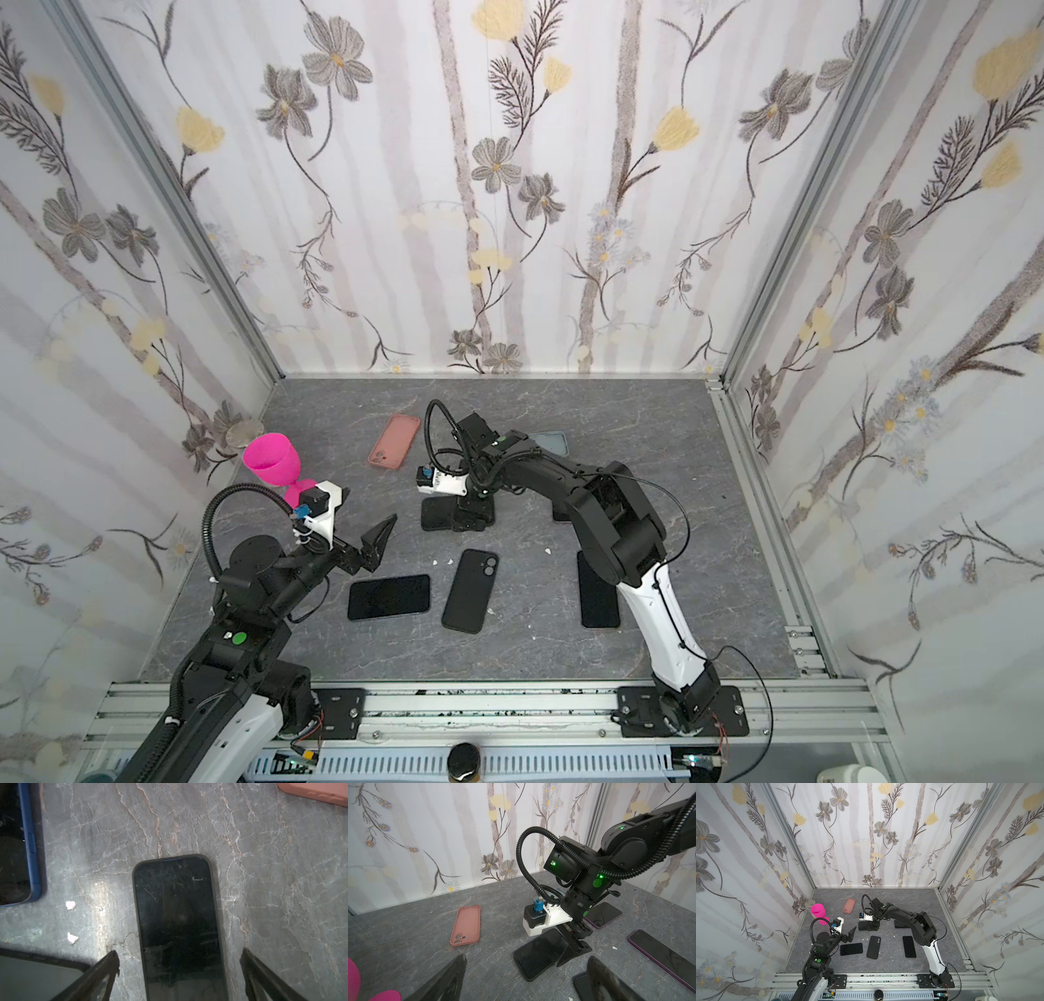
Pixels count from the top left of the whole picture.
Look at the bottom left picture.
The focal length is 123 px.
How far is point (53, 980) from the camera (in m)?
0.11
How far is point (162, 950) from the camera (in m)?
0.11
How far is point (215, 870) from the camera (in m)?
0.13
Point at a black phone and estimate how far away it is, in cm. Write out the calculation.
Pixel: (177, 915)
Endpoints: (139, 936), (217, 926)
Size in pixels = sqrt((217 - 139)^2 + (936 - 926)^2) = 79 px
Actual size ≈ 7.2 cm
Distance = focal length * actual size / size in pixels = 123 * 7.2 / 79 = 11.2 cm
